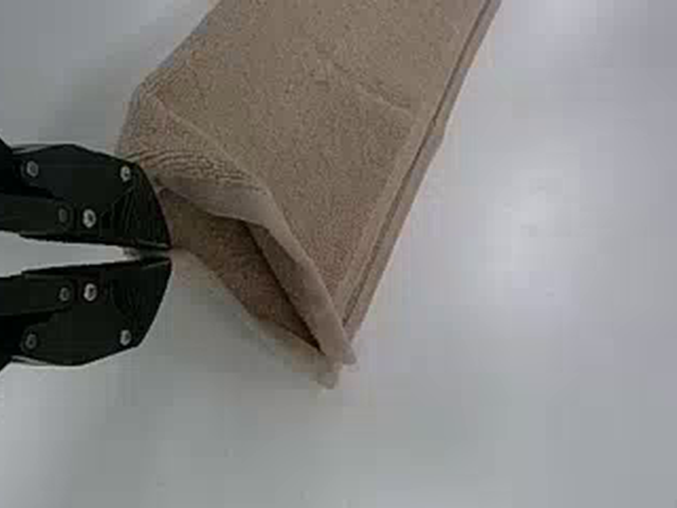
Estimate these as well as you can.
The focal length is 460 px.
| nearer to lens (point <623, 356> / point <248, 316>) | Point <248, 316> |
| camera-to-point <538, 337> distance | 321mm |
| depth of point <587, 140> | 411mm |
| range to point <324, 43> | 333mm |
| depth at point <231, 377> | 239mm |
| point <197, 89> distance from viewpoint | 275mm |
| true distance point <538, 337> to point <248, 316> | 202mm |
